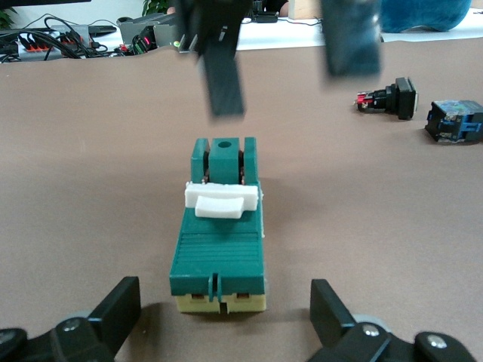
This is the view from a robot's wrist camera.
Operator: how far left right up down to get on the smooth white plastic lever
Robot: 1 mm to the left and 54 mm up, roughly.
